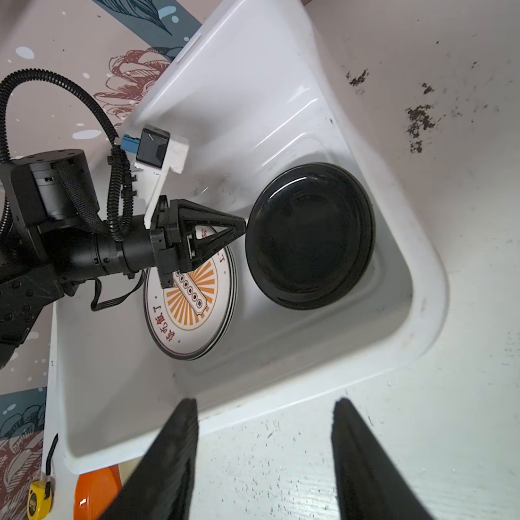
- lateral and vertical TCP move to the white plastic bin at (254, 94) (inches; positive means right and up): -0.3, 2.2
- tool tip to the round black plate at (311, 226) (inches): 10.6
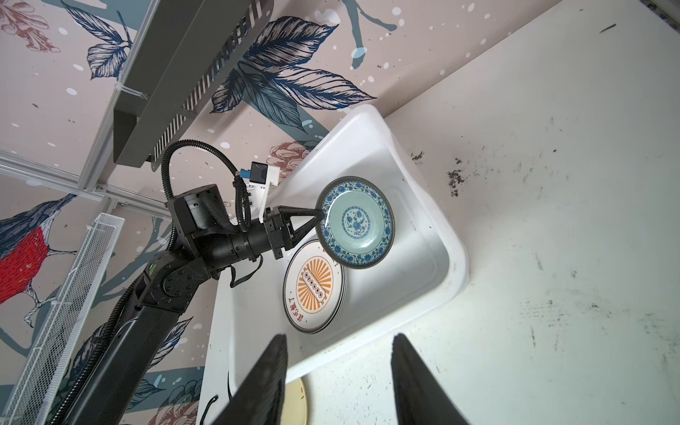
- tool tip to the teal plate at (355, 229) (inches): 12.7
